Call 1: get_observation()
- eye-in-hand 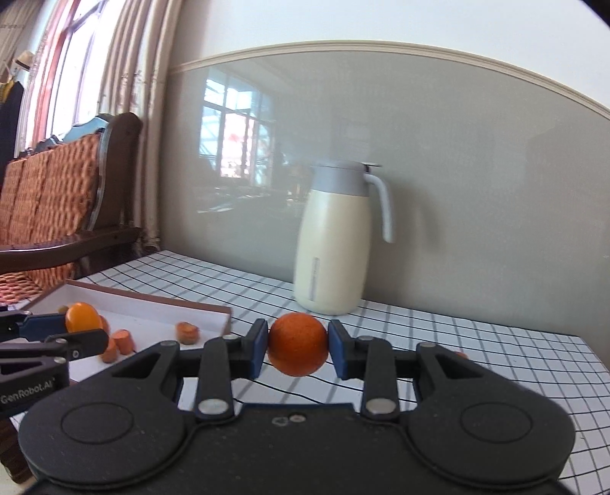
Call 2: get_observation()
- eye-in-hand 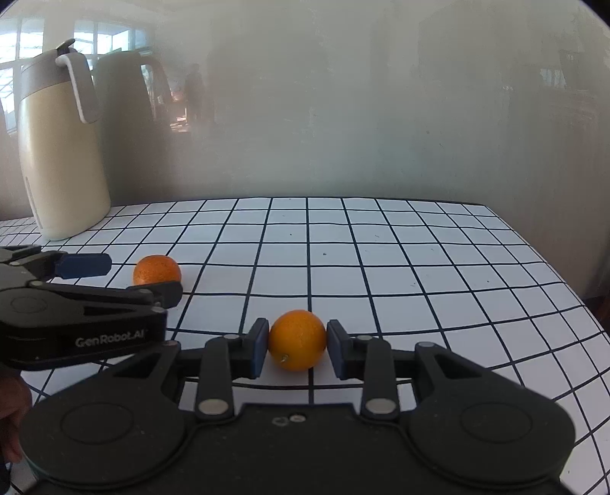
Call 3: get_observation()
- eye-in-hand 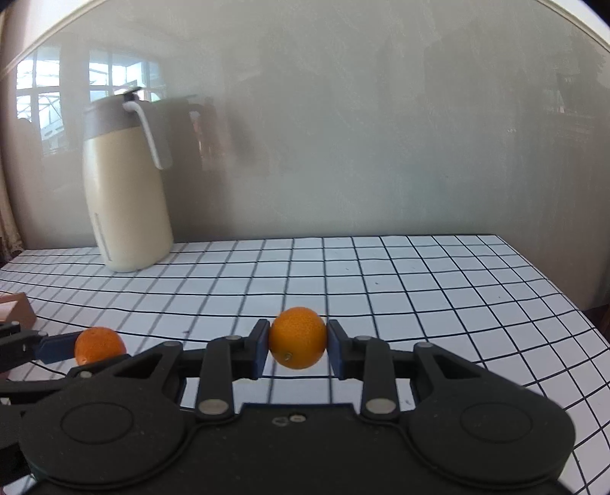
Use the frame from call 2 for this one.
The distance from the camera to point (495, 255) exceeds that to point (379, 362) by 17 centimeters.
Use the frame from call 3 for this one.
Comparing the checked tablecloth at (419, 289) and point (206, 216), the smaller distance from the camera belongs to the checked tablecloth at (419, 289).
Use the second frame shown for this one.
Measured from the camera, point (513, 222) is 43 centimeters away.
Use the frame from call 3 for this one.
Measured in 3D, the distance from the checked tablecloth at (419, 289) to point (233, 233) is 34 centimeters.
